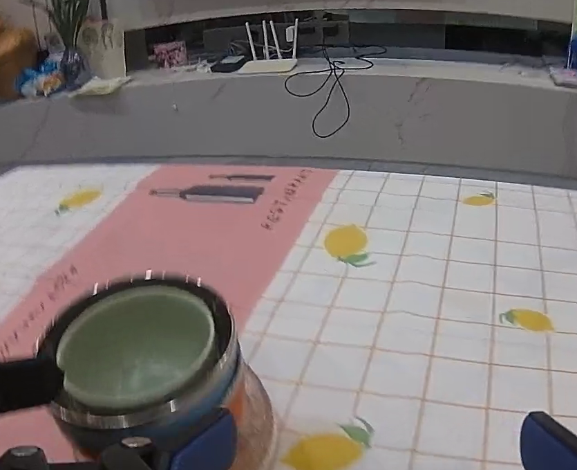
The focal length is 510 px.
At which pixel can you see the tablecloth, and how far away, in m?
[526,368], 0.293 m

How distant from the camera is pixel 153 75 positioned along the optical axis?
193.1 cm

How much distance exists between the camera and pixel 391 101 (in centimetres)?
156.7

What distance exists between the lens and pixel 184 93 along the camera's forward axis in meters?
1.79

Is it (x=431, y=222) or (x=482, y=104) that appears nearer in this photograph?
(x=431, y=222)

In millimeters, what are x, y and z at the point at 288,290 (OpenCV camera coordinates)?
(0, 42, 395)

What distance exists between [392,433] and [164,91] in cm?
175.6

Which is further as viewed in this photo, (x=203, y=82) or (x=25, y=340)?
(x=203, y=82)

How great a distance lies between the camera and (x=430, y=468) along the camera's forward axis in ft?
0.79

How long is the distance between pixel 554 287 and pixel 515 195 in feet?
0.55

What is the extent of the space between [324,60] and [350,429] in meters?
1.62

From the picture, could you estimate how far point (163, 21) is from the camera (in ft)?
6.47

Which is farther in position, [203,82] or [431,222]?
[203,82]

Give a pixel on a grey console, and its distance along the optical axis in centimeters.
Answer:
(457, 104), 149.6 centimeters

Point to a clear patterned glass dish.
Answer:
(253,450)

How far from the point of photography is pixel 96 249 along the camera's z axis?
494mm

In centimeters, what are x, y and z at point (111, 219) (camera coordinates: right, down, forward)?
(-19.5, -2.0, 55.1)

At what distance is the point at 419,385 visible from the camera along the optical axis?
0.29m

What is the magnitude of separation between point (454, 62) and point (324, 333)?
154.7cm

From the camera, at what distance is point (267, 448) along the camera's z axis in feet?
0.87
